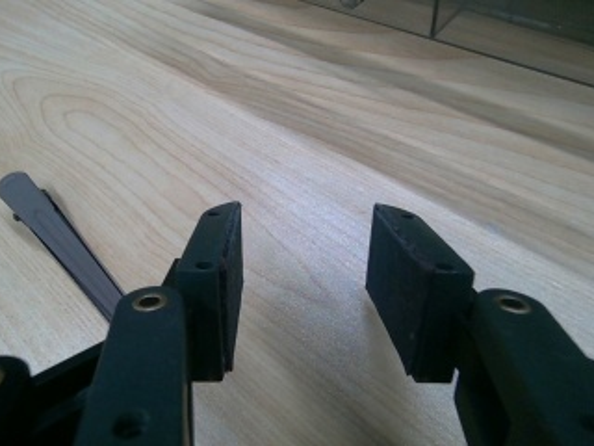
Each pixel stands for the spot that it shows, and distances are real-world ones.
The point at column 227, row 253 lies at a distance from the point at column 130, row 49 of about 17.5 cm.
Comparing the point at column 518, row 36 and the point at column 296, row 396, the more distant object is the point at column 518, row 36.
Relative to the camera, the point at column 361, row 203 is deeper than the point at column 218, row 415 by 3.2 cm.
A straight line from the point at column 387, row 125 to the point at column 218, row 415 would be 11.3 cm long.
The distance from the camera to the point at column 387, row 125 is 15.3 cm.
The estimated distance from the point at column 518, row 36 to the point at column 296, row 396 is 16.9 cm.
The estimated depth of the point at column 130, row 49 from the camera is 20.6 cm.
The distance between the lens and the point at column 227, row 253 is 8.0 cm.
